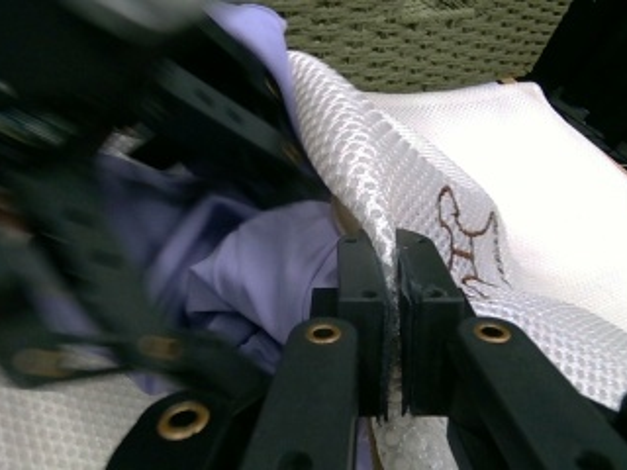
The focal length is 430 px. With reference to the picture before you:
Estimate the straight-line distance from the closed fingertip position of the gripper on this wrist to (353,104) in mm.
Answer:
49

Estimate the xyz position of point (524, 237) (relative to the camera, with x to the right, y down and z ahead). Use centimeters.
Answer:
(14.8, 0.2, 28.8)

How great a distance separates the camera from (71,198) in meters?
0.098

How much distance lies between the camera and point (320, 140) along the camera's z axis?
12.1 cm

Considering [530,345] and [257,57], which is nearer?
[530,345]

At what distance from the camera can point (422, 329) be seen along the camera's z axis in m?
0.075

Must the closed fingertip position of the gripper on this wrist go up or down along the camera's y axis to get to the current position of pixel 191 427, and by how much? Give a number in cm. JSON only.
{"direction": "down", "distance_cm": 1.8}

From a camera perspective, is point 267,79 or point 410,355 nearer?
point 410,355

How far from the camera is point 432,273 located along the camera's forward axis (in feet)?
0.275

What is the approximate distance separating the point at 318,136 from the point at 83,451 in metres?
0.139

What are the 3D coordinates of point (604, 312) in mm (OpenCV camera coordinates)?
(193, 51, 267)

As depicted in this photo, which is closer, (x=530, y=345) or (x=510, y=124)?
(x=530, y=345)

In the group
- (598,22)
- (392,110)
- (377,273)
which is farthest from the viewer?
(598,22)

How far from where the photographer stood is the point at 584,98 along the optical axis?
1.679 metres

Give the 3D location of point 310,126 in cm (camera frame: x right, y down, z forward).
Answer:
(-0.1, -3.2, 12.5)

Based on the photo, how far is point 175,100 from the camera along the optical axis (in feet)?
0.404

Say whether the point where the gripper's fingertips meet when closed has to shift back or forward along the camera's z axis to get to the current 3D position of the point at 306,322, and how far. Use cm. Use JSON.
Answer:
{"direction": "back", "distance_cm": 3.9}

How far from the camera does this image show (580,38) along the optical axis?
61.51 inches

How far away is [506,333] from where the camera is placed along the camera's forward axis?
0.067 metres

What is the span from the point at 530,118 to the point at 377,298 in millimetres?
369

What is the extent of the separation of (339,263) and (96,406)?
133 millimetres

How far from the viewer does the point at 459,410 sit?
0.230 ft

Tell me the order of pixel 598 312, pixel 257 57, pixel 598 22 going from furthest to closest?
pixel 598 22 > pixel 598 312 > pixel 257 57

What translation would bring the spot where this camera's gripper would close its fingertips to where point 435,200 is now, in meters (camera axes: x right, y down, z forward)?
(0.028, -0.019, 0.044)

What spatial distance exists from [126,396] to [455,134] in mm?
294

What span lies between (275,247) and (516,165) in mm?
281
